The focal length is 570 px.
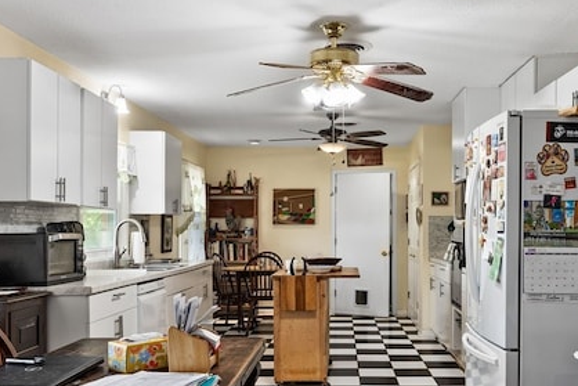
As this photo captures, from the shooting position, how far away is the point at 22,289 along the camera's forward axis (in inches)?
137

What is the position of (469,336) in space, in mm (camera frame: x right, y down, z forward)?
(1023, 816, 3149)

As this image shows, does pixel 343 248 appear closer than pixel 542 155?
No

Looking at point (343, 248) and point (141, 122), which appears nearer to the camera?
point (141, 122)

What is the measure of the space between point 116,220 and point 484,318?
366 cm

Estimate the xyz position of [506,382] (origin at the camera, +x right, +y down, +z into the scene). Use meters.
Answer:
(1.04, 0.90, 2.62)

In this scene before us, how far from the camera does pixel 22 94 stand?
11.5 ft

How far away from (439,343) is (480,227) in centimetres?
338

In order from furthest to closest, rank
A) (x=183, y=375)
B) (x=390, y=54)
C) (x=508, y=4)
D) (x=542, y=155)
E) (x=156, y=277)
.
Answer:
(x=156, y=277), (x=390, y=54), (x=508, y=4), (x=542, y=155), (x=183, y=375)

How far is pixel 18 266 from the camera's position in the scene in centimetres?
361

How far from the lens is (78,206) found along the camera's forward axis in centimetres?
458

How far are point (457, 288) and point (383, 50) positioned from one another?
8.04 ft

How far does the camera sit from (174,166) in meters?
6.20

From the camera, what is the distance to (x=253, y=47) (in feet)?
12.9

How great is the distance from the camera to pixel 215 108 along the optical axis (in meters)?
5.97

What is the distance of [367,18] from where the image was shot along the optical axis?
3.35 m

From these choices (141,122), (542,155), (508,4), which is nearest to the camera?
(542,155)

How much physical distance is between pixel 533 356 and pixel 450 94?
3096 mm

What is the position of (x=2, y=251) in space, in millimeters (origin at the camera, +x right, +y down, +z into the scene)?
(-1698, 351, 3601)

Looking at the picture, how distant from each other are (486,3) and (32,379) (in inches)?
108

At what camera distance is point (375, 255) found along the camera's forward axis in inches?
321

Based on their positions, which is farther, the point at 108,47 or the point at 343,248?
the point at 343,248

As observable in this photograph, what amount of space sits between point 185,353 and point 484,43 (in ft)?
9.84
